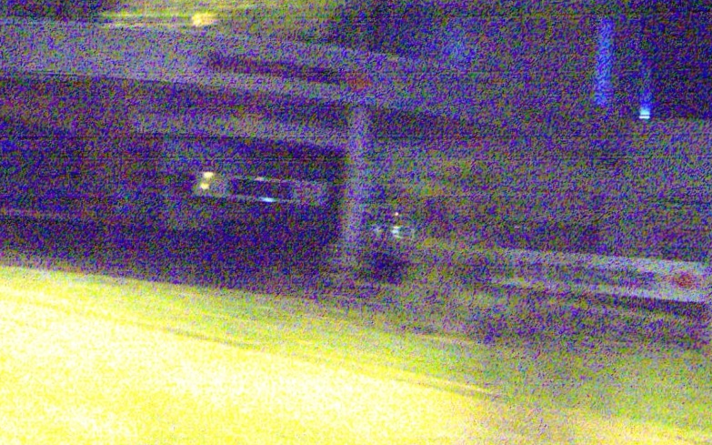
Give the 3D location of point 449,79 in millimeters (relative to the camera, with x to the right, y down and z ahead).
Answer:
(2668, -4036, 27032)

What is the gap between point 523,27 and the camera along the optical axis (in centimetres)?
300

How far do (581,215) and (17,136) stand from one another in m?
30.5

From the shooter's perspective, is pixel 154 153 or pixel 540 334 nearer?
pixel 540 334

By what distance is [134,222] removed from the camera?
37.8 m

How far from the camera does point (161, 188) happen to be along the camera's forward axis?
39.9 m

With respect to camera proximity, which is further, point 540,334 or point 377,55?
point 377,55

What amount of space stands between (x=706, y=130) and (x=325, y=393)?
1318 inches

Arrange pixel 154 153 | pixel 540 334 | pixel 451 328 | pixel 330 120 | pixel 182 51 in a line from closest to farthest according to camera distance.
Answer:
pixel 540 334
pixel 451 328
pixel 182 51
pixel 330 120
pixel 154 153

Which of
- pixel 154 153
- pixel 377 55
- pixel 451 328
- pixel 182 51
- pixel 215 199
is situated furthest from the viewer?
pixel 215 199

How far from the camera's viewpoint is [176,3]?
3176 mm

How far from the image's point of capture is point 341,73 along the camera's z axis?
83.5 feet

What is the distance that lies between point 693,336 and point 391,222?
72.1 ft

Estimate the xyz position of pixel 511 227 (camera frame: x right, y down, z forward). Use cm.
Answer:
(48, 2, 295)

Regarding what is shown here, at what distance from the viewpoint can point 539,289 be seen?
288 cm

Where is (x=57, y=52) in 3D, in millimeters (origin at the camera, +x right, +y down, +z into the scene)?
(-8249, -4537, 24013)

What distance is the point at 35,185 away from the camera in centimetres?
3153

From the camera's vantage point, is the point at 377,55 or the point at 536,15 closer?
the point at 536,15

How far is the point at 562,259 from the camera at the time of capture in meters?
2.93

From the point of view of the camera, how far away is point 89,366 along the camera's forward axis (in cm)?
719

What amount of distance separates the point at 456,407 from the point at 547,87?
194 inches

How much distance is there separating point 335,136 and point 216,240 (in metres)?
10.5

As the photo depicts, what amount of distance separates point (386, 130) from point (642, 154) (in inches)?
414
